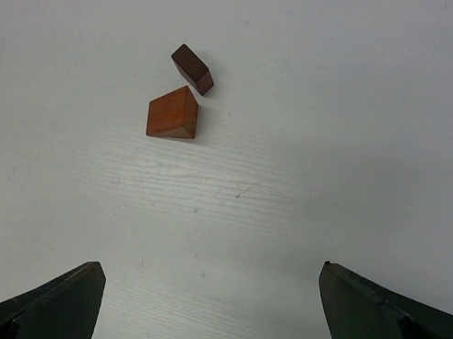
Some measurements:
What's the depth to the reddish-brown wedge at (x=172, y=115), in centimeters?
26.7 centimeters.
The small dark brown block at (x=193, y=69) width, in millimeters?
17 millimeters.
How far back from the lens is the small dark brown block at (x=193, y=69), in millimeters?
267 millimeters.
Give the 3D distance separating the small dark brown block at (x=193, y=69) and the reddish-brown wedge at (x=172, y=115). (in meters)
0.037 meters.
